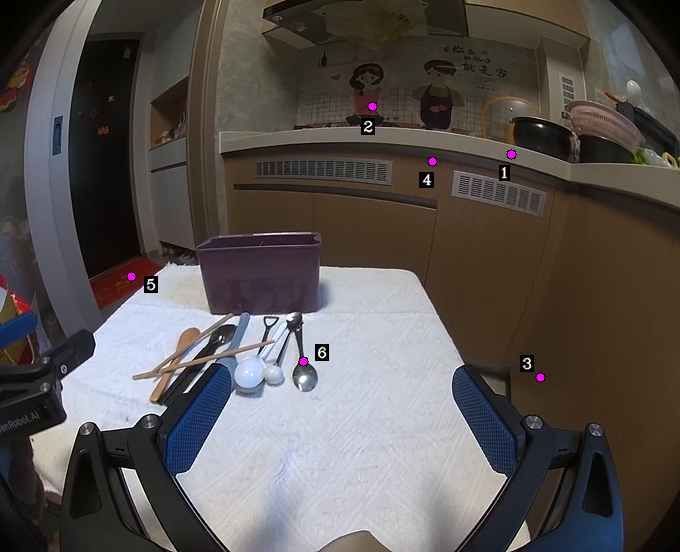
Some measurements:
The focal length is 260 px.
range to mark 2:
1158 mm
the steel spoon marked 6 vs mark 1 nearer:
the steel spoon marked 6
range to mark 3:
593 mm
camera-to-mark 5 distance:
1596 mm
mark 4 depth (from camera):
680 mm
